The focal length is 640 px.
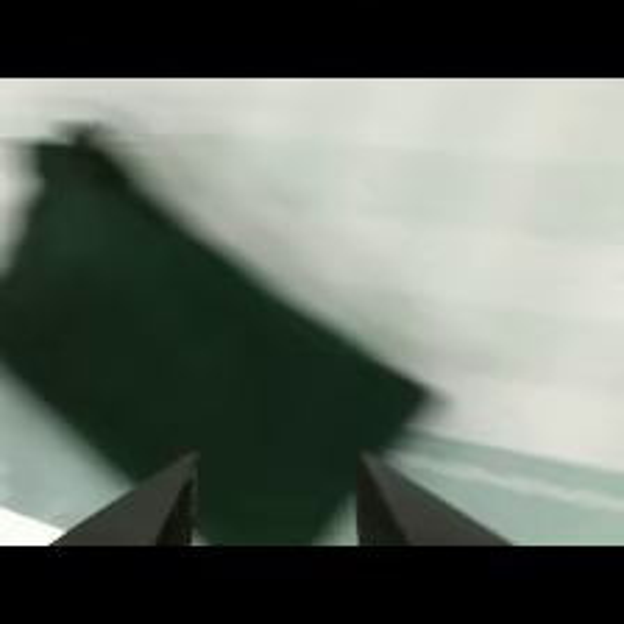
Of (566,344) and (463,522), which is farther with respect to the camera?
(566,344)

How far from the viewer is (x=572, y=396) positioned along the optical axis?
0.343 meters

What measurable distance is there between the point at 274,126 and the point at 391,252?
11.0 cm

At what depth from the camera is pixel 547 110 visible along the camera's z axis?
32.2cm

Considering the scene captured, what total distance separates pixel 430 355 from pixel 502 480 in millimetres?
83

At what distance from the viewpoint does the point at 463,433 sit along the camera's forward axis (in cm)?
37.3

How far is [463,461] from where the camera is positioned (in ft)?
1.232

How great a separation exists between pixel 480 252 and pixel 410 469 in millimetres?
137

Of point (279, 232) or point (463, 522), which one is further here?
point (279, 232)

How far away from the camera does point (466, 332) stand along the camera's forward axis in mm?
363

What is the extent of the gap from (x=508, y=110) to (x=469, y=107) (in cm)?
2.0

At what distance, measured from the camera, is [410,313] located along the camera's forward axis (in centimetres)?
37.6

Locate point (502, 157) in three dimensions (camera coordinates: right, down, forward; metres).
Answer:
(0.122, -0.100, 0.337)

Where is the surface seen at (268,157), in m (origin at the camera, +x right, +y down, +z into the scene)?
(-0.001, -0.120, 0.405)

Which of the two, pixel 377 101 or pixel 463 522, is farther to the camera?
pixel 377 101

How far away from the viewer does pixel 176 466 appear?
180 millimetres

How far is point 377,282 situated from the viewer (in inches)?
15.05

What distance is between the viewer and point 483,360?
361mm

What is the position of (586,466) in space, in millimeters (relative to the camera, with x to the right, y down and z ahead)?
(171, 65, 347)

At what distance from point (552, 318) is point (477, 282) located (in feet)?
0.142

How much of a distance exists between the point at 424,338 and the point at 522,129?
0.122 m
